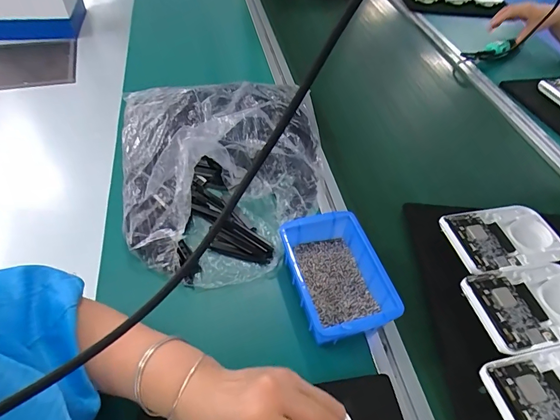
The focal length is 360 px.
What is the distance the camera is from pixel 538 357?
39.4 centimetres

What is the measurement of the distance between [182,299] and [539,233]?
0.486 meters

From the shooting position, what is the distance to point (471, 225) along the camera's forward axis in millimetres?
510

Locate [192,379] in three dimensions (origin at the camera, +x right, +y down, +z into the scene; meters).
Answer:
(-0.067, 0.131, 0.281)

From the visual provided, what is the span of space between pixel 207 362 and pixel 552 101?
83.1 centimetres

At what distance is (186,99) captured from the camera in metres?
0.563

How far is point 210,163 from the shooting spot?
1.804 ft

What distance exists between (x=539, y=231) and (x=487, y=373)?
0.803ft

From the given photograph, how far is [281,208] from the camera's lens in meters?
0.492

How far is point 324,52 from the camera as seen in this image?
0.690 ft

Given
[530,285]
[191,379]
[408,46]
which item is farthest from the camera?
[408,46]

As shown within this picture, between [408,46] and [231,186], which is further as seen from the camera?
[408,46]

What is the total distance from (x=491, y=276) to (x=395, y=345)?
0.155 metres

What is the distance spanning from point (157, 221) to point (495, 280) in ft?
1.416

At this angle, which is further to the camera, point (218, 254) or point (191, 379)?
point (218, 254)

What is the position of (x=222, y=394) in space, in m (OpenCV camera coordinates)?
(-0.041, 0.131, 0.259)

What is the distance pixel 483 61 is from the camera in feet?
2.776

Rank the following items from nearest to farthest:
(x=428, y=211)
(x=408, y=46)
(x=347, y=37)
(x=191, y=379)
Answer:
(x=191, y=379)
(x=428, y=211)
(x=347, y=37)
(x=408, y=46)

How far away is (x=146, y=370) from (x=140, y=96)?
1.512ft

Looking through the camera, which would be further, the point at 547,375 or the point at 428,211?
the point at 428,211

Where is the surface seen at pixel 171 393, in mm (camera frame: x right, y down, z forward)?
(-83, 140, 279)

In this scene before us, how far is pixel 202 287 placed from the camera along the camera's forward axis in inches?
17.12

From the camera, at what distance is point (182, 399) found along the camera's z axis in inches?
10.78
